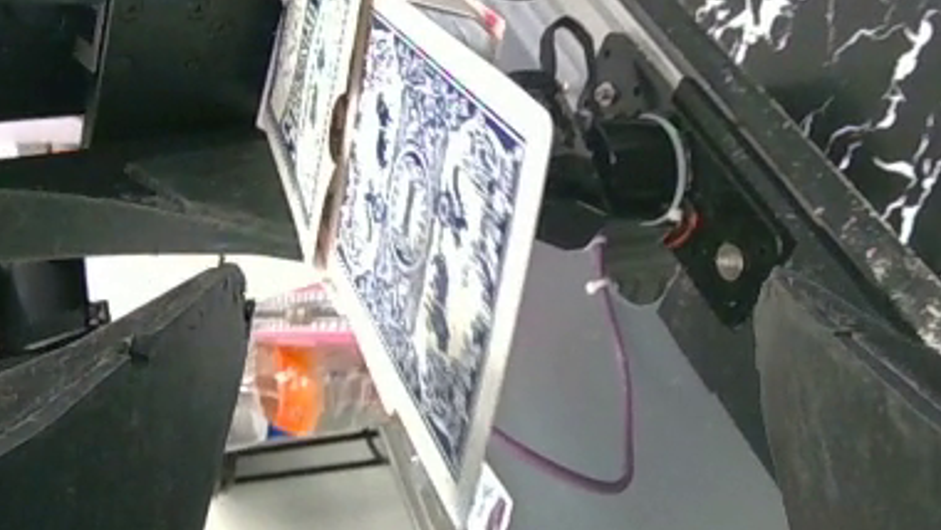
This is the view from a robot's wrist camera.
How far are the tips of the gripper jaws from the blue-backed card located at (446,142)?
24 millimetres
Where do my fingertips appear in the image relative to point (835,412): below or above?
above
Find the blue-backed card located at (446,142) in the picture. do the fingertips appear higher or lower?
lower
